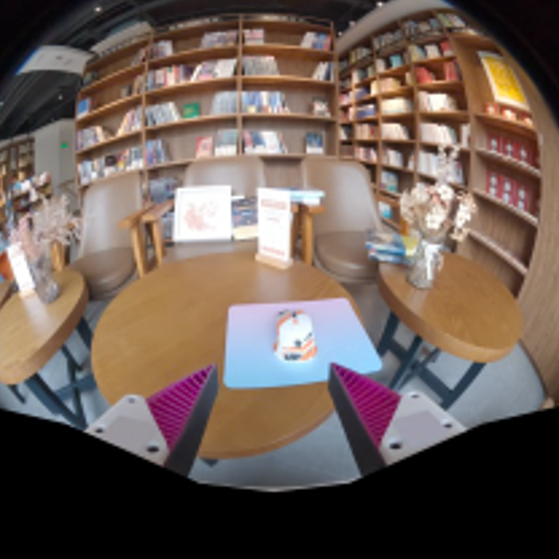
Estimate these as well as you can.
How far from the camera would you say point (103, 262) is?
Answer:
The depth is 2.9 ft.
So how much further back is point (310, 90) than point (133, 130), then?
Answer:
Roughly 1.0 ft.
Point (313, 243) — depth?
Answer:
Maybe 3.7 ft.
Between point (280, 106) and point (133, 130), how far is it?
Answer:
Looks like 4.3 ft.
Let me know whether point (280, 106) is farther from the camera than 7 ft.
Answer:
No
